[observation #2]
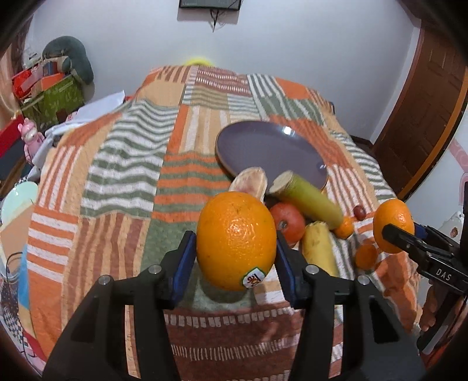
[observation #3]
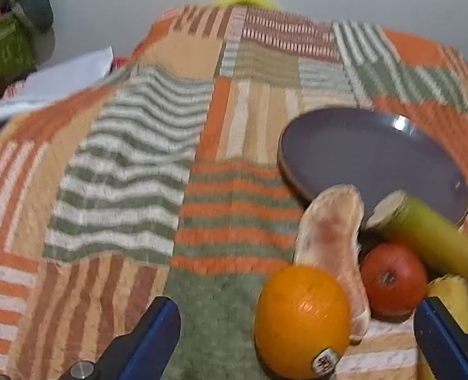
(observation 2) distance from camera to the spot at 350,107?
Approx. 142.3 cm
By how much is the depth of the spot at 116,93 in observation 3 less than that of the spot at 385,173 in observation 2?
117.5 cm
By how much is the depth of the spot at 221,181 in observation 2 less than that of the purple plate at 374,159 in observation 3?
7.8 cm
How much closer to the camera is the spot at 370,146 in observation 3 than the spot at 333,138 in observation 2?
8.2 cm
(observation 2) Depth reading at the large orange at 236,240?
Approx. 9.2 cm
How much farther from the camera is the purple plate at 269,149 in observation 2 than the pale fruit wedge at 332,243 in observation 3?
9.7 cm
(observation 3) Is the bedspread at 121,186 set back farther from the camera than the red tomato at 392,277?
Yes
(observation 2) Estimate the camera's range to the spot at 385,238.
Approx. 13.5 cm
